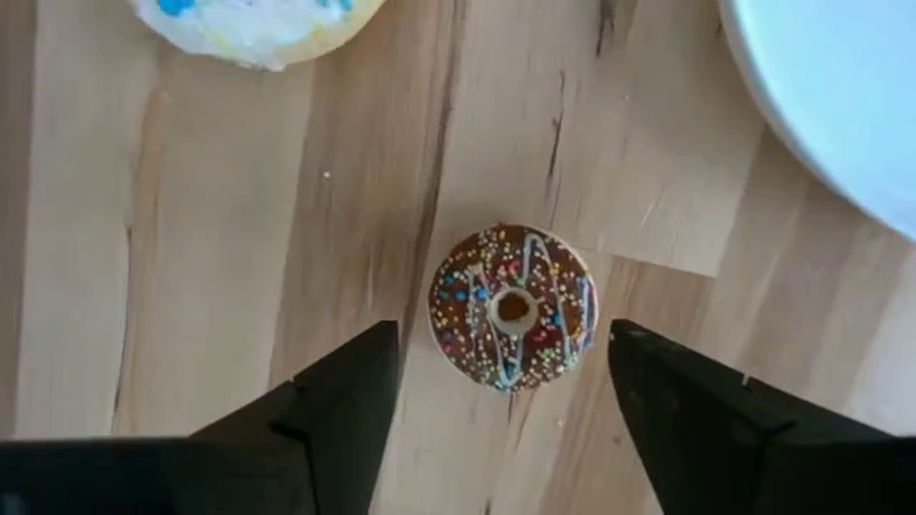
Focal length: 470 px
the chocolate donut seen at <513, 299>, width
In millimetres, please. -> 45 millimetres
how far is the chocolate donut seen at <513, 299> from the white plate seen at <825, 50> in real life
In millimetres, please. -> 108 millimetres
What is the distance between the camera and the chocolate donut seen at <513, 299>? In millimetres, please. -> 127 millimetres
